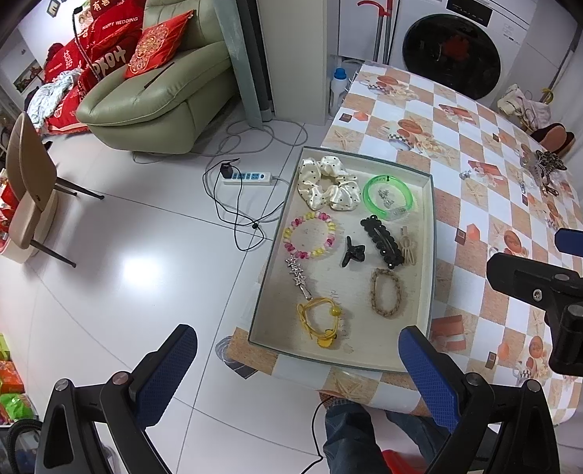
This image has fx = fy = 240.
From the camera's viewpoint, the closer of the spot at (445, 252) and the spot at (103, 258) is the spot at (445, 252).
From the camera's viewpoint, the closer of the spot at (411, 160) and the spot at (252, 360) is the spot at (252, 360).
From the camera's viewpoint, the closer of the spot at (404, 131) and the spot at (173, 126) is the spot at (404, 131).
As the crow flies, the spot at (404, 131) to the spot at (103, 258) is 1.377 metres.
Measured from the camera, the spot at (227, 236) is 0.977 metres away.
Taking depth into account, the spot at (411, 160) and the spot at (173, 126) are 0.889 metres apart.
